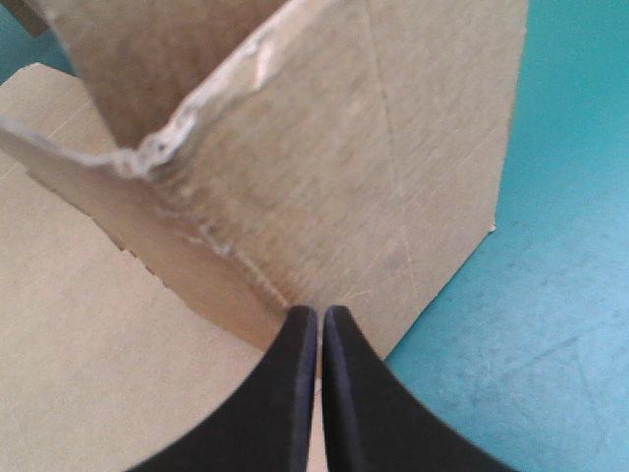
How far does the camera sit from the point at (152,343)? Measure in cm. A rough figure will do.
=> 26 centimeters
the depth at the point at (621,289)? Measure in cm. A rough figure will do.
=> 21 centimeters
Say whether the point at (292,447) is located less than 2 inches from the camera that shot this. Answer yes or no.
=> no
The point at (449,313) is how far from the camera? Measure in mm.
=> 225 millimeters
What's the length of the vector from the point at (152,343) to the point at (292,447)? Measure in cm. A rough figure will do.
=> 22 centimeters
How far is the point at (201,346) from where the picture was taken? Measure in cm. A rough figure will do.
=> 25 centimeters
